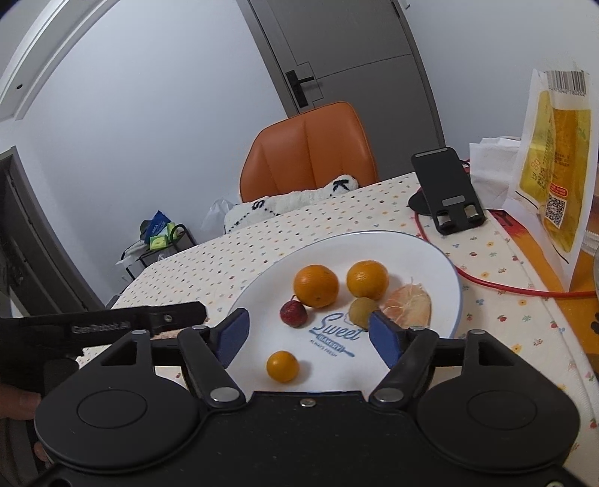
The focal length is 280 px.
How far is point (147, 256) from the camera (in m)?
2.06
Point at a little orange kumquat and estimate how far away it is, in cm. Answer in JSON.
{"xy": [282, 365], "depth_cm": 20.4}
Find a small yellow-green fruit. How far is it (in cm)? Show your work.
Location: (361, 310)
Opposite edges: (354, 325), (368, 298)
Apparent size = sqrt((368 - 354)^2 + (325 - 298)^2) = 30 px
Real size: about 2.4 cm
Distance = focal length * real size / apparent size = 280 * 2.4 / 30 = 22.4 cm
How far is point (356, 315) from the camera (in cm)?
21.8
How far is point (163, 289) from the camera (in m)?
0.47
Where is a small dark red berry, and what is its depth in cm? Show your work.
Location: (293, 312)
Opposite edges: (284, 304), (304, 324)
Apparent size = sqrt((304 - 284)^2 + (324 - 304)^2) = 28 px
Real size: about 2.7 cm
Distance = focal length * real size / apparent size = 280 * 2.7 / 28 = 27.0 cm
